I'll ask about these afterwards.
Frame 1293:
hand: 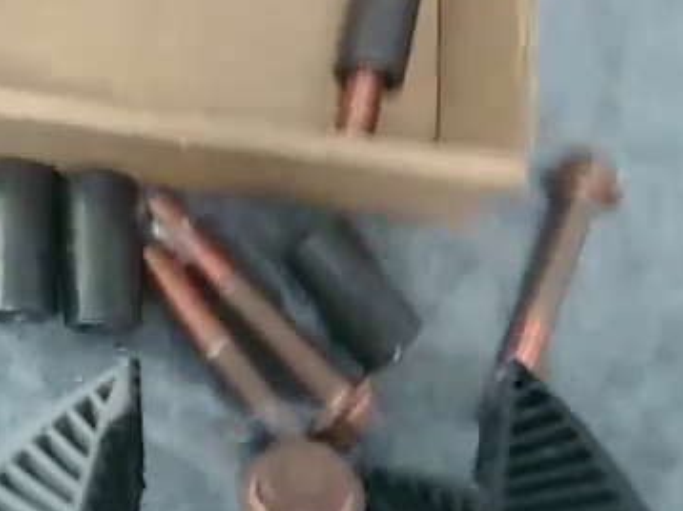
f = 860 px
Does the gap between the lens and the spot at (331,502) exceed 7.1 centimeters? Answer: Yes
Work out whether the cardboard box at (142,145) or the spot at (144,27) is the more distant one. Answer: spot at (144,27)
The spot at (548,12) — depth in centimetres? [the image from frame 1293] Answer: 25.9
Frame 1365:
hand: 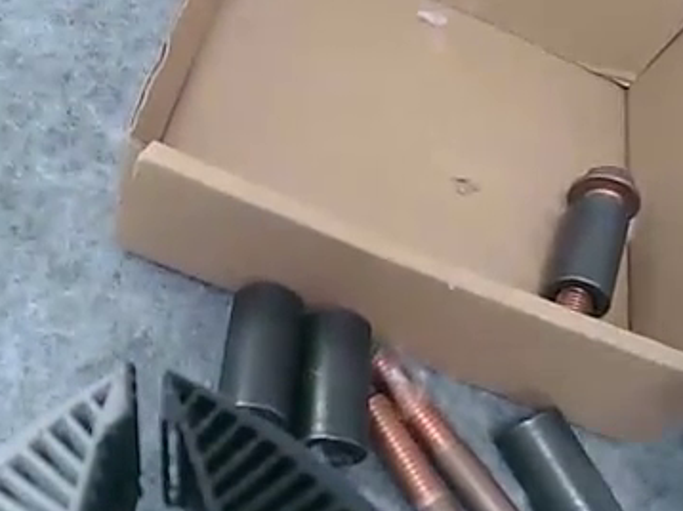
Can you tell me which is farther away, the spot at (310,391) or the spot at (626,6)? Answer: spot at (626,6)
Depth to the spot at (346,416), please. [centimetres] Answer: 19.9
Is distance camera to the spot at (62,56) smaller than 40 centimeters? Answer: Yes
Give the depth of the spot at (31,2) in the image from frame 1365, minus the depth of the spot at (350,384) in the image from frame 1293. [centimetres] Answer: 5.2
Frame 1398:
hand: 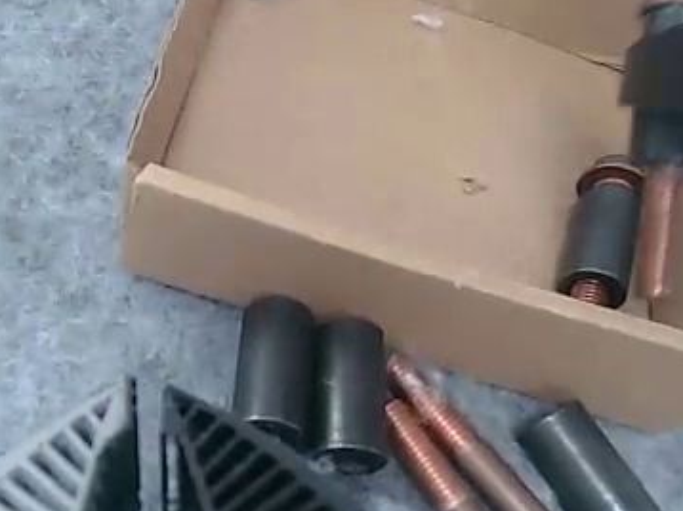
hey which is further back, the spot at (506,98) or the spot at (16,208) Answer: spot at (506,98)
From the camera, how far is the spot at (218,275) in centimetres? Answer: 20.9
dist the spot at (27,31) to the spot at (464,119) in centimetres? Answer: 14.1
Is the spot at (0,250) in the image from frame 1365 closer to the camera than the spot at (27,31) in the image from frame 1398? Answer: Yes
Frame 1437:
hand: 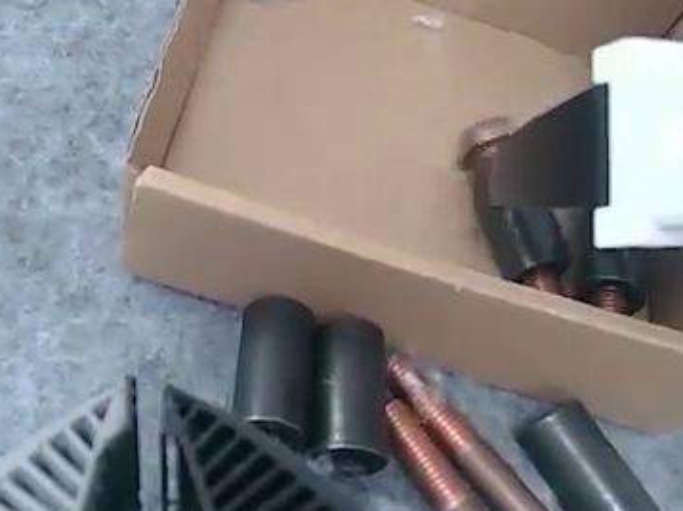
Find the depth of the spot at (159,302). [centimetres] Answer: 21.7
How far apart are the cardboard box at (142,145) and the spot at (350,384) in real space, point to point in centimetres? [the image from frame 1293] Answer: 7.3
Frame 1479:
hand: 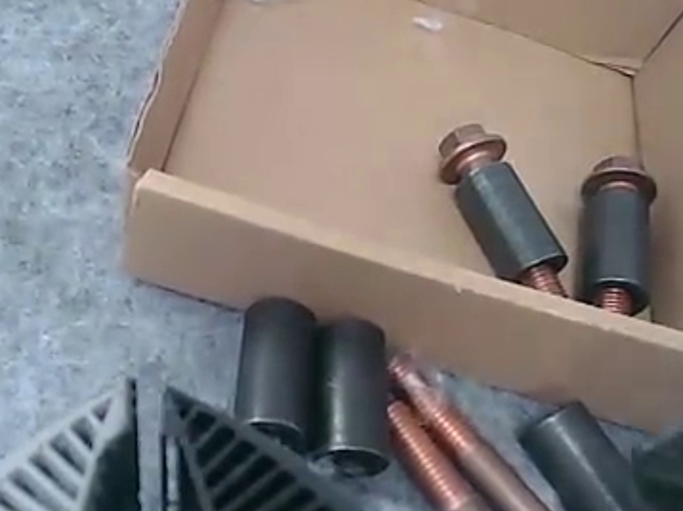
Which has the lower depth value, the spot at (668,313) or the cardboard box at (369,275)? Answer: cardboard box at (369,275)
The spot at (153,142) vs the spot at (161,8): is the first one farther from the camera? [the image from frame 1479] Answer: No
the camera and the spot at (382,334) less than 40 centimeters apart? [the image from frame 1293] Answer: Yes
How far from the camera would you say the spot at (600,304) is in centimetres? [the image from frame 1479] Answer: 24.8
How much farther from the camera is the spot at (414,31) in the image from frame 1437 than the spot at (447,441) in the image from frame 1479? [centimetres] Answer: 9.2
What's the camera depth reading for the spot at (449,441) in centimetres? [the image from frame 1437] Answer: 21.4
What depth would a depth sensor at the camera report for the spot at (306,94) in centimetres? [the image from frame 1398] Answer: 27.3
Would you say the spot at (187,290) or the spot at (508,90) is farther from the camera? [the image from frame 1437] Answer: spot at (508,90)
